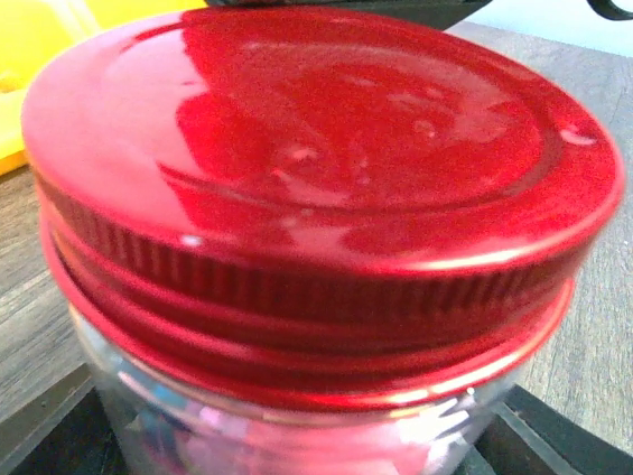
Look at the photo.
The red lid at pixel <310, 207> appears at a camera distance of 4.4 cm.
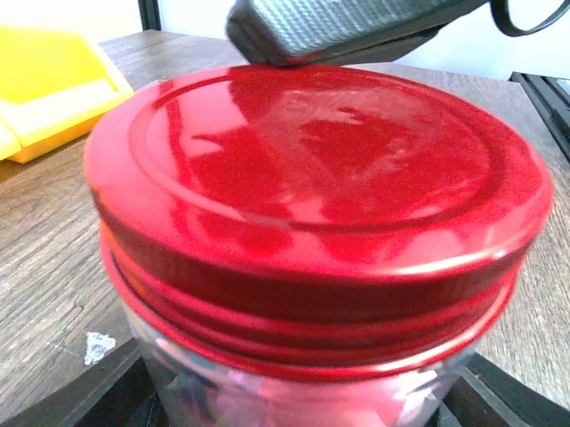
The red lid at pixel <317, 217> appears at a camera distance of 4.5 cm.
